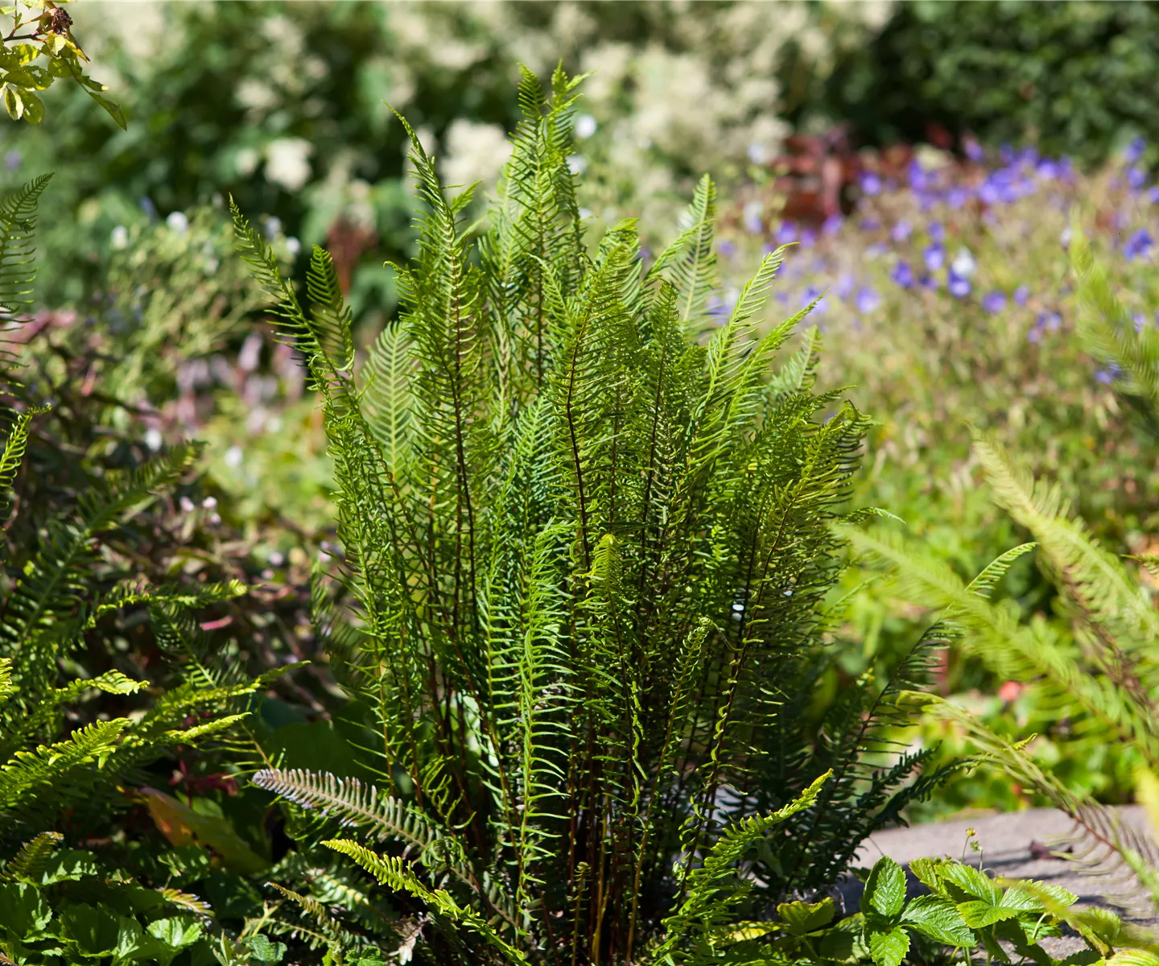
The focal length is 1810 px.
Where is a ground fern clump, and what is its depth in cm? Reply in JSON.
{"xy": [577, 594], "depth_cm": 110.4}
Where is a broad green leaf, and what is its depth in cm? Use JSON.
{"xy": [99, 930], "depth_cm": 111.9}
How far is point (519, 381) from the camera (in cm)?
121.8
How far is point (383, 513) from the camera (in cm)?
116.0
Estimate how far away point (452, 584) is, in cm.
118.7
